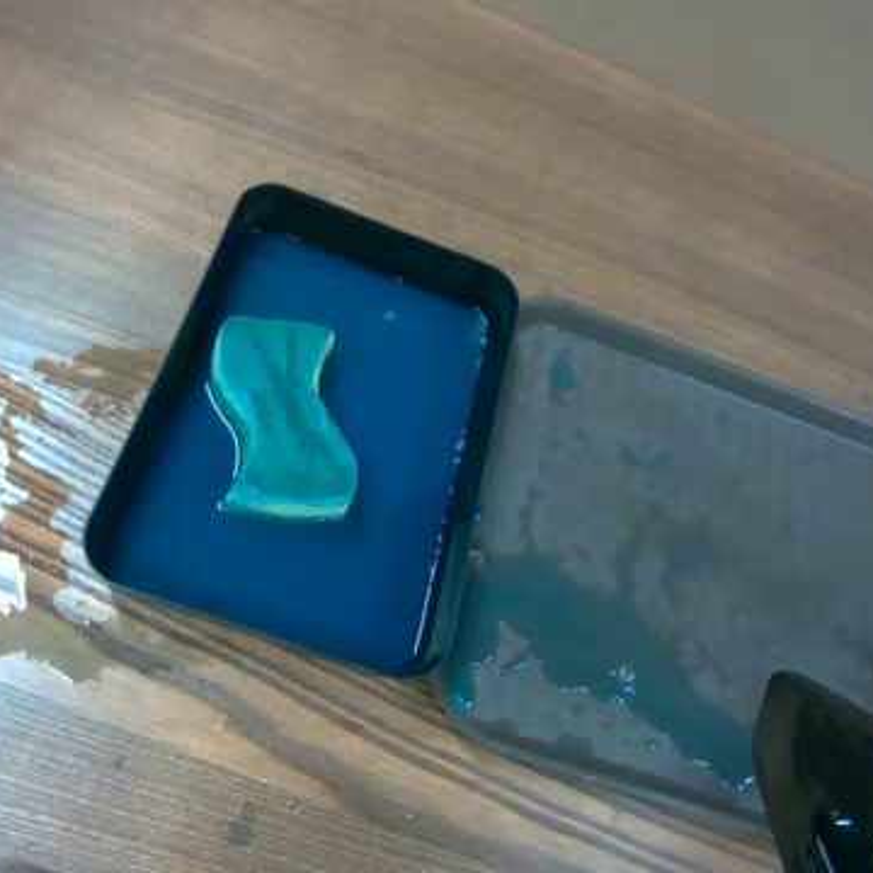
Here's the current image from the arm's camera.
Along the gripper's pointing direction, how far is the fingertip plane from the green sponge at <297, 464>? Use cm.
Answer:
Approx. 30.1 centimeters
